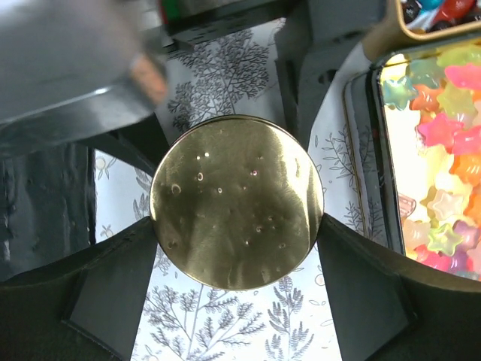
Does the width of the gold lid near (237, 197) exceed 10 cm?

No.

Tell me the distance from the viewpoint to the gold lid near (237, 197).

Looks like 13.5 cm.

